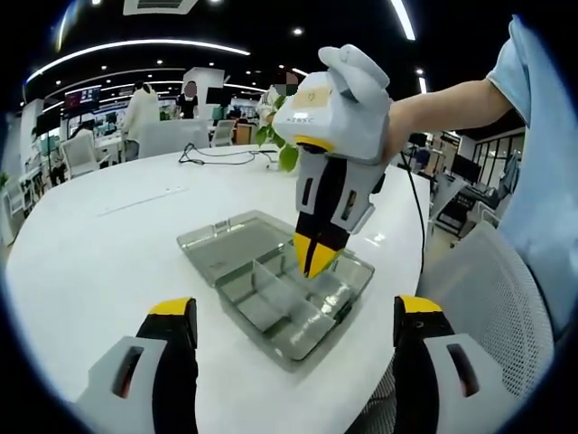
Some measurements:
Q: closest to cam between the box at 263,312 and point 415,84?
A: box at 263,312
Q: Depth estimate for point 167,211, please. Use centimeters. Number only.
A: 35.9
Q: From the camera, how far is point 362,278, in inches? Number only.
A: 9.2
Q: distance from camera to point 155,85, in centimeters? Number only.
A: 366.6
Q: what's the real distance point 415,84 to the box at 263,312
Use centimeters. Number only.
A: 524.8
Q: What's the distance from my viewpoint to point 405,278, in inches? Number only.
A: 11.1
